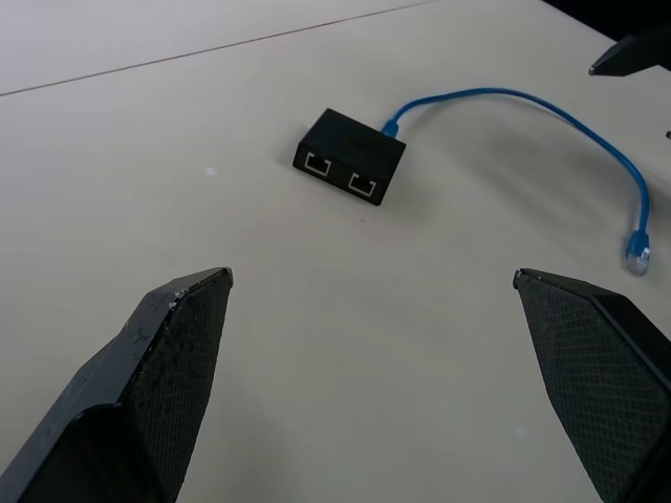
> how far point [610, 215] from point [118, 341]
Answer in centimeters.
31 centimeters
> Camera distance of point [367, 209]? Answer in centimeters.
22 centimeters
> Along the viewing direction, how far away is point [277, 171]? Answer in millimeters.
220 millimeters
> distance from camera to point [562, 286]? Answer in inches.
3 inches
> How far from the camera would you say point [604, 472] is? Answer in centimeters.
7 centimeters
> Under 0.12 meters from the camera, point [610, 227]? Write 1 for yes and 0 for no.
0
